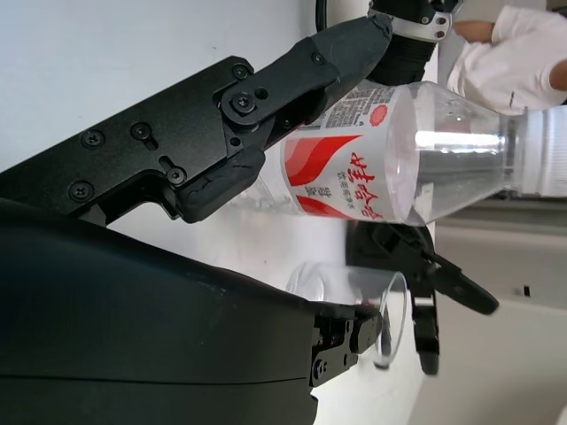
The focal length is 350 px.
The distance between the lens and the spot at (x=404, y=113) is 5.2 inches.
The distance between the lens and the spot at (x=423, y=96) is 5.4 inches.
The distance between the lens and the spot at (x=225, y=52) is 7.8 inches.
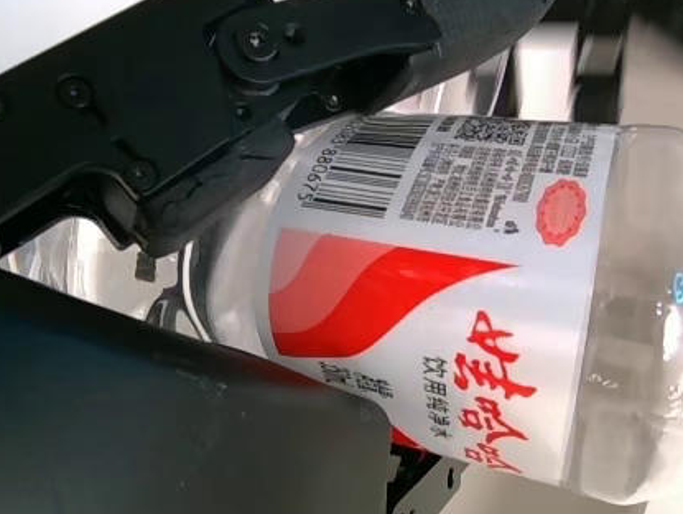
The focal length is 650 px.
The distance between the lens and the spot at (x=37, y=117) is 2.7 inches.
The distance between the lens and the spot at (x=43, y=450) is 2.2 inches.
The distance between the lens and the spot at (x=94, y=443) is 2.3 inches.
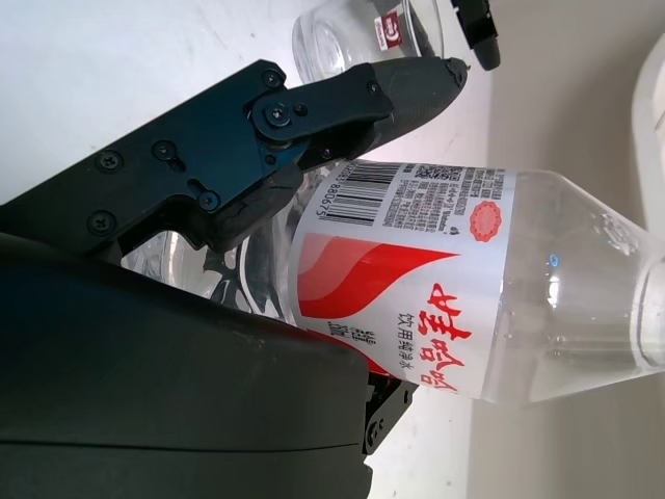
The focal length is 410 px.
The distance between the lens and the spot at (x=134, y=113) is 6.7 inches.
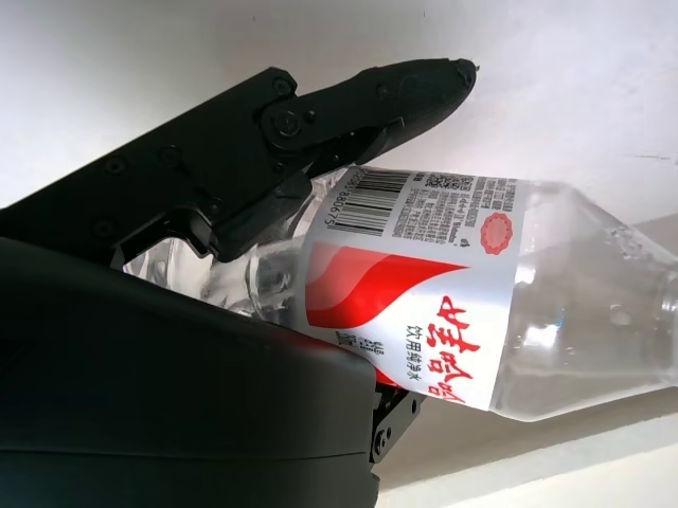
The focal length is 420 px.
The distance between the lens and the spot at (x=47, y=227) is 2.5 inches.
